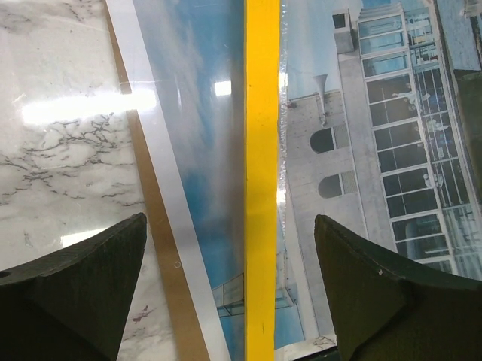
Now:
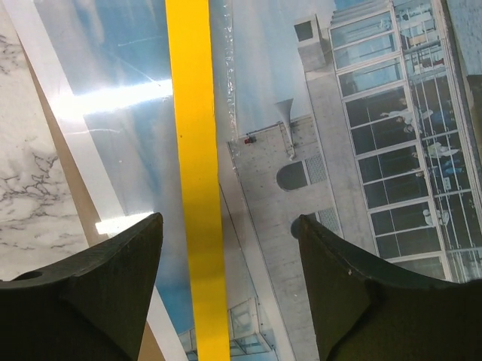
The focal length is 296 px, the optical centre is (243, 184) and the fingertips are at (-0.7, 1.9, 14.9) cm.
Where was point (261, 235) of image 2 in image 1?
[294, 192]
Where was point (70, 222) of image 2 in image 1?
[124, 171]
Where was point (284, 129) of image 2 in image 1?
[319, 99]
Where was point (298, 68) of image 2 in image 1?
[333, 49]
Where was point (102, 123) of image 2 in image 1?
[167, 74]
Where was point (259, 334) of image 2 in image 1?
[284, 288]
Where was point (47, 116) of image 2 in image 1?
[118, 68]
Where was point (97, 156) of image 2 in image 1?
[159, 105]
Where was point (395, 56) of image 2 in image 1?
[404, 50]
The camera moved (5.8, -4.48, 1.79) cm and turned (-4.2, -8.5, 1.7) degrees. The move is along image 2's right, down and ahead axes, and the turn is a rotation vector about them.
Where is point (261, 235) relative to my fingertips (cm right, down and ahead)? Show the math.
Match in image 1: (294, 192)
Lens distortion: small
Corrected for the turn = (294, 192) rotated by (4.2, 8.5, -1.7) degrees = (341, 168)
Parallax in x = 341 − 261 = 80 px
Pixels from centre = 341 − 243 = 98 px
Depth = (focal length × move right − pixels from centre × move ahead) ÷ parallax = (296 × 5.8 − 98 × 1.79) ÷ 80 = (1716.8 − 175.42) ÷ 80 = 1541.38 ÷ 80 = 19.3 cm
Right of the camera = (x − centre x) × depth ÷ focal length = (261 − 243) × 19.3 ÷ 296 = 1.2 cm
Down from the camera = (y − centre y) × depth ÷ focal length = (235 − 184) × 19.3 ÷ 296 = 3.3 cm
From the fingertips = (right, down, depth) − fingertips = (1.2, 3.3, 19.3) − (-0.7, 1.9, 14.9) = (1.9, 1.4, 4.4) cm
Would the fingertips close on that exact spot? no
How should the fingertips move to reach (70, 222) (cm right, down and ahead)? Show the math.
Match in image 1: (124, 171)
Lens distortion: small
Corrected for the turn = (124, 171) rotated by (4.2, 8.5, -1.7) degrees = (171, 153)
Parallax in x = 171 − 70 = 101 px
Pixels from centre = 171 − 243 = -72 px
Depth = (focal length × move right − pixels from centre × move ahead) ÷ parallax = (296 × 5.8 − (-72) × 1.79) ÷ 101 = (1716.8 − (-128.88)) ÷ 101 = 1845.68 ÷ 101 = 18.3 cm
Right of the camera = (x − centre x) × depth ÷ focal length = (70 − 243) × 18.3 ÷ 296 = -10.7 cm
Down from the camera = (y − centre y) × depth ÷ focal length = (222 − 184) × 18.3 ÷ 296 = 2.3 cm
From the fingertips = (right, down, depth) − fingertips = (-10.7, 2.3, 18.3) − (-0.7, 1.9, 14.9) = (-10.0, 0.4, 3.4) cm
Would the fingertips close on that exact spot? no
